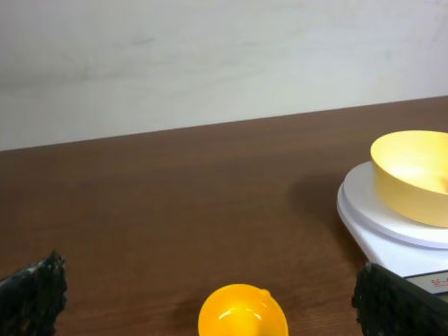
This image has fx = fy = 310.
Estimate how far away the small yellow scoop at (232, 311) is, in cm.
23.4
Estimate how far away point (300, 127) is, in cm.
57.5
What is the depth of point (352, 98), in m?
0.628
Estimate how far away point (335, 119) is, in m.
0.595
